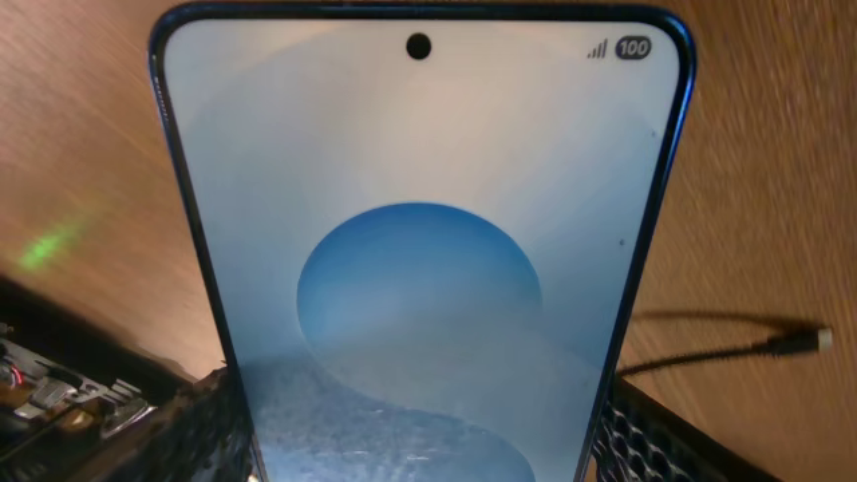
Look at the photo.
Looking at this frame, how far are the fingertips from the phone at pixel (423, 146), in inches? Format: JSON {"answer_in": 2.2}
